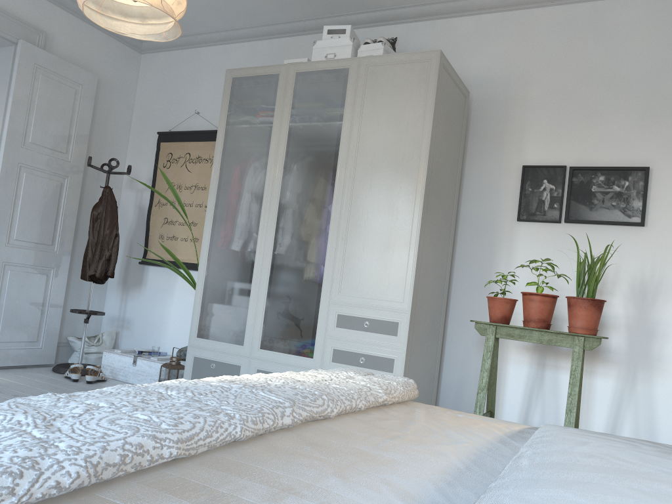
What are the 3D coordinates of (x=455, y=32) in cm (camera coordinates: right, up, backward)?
(79, 152, -385)

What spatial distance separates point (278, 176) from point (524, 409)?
199cm

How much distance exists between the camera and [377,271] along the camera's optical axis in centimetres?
311

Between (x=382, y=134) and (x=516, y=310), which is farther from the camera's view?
(x=516, y=310)

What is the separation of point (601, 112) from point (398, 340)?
1.81 m

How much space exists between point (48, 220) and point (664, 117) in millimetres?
4208

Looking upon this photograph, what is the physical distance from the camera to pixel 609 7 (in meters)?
3.43

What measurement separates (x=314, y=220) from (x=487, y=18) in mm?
2768

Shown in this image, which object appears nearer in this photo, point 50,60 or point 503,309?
point 503,309

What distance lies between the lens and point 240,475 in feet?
2.43

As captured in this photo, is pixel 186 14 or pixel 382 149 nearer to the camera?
pixel 382 149

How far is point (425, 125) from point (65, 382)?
295 centimetres

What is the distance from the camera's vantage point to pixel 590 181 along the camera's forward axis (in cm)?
335

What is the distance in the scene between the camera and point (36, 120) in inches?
168

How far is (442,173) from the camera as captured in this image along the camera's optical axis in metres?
3.30

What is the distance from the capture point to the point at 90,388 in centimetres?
390

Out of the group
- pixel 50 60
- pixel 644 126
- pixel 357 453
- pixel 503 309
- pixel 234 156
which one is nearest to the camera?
pixel 357 453

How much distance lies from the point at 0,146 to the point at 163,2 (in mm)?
2998

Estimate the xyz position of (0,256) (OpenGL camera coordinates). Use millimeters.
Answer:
(-2371, 45, -4111)

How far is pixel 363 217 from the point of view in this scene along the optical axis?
3.19 metres

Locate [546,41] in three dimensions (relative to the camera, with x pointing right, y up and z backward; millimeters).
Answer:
(1297, 1358, -3576)

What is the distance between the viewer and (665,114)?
3.24 metres

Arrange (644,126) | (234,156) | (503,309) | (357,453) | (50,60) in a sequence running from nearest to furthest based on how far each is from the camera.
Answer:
(357,453)
(503,309)
(644,126)
(50,60)
(234,156)
